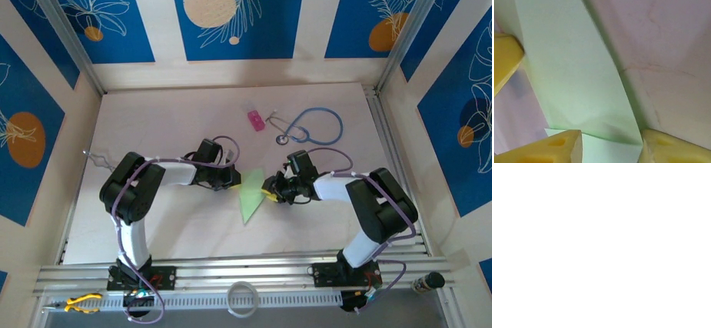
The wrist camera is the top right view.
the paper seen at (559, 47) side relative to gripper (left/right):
Left
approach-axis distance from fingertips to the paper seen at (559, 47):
1.3 inches
